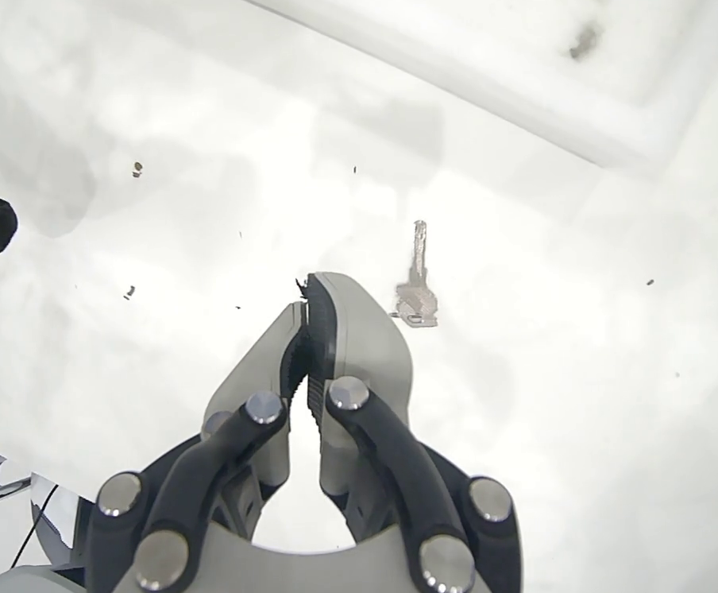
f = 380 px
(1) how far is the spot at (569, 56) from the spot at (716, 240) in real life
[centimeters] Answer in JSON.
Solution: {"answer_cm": 13.6}
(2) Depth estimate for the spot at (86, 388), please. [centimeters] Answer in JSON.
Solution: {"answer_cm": 26.7}
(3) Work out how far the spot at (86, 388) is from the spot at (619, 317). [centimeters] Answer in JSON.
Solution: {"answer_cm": 36.6}
